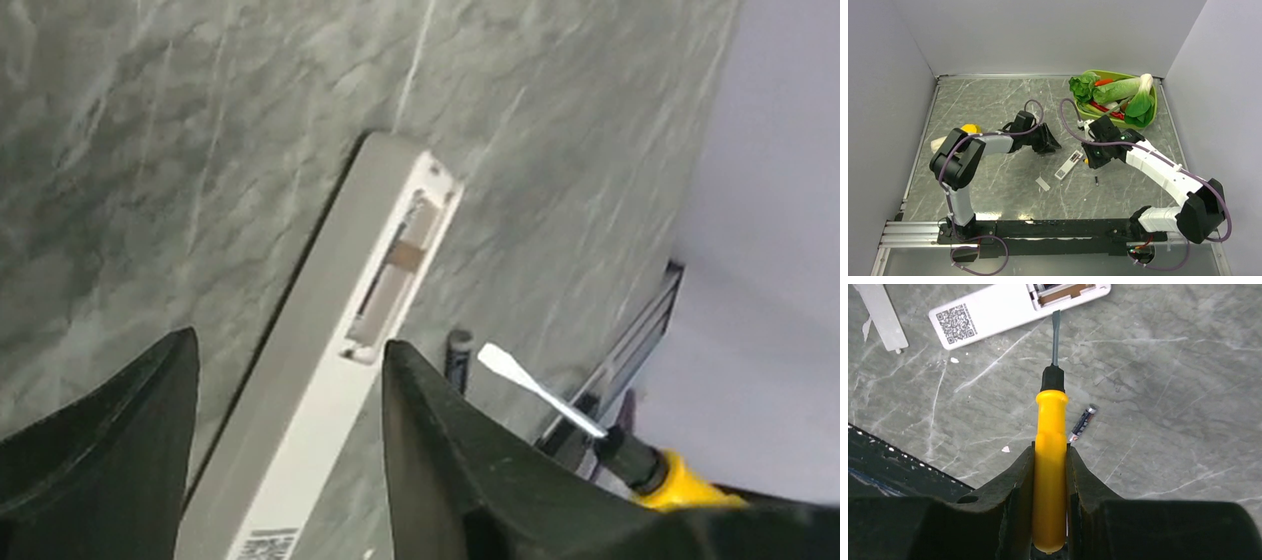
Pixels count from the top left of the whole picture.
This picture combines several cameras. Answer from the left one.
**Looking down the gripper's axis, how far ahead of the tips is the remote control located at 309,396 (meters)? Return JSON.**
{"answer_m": 0.024}

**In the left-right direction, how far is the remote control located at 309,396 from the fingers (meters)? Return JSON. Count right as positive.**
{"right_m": 0.002}

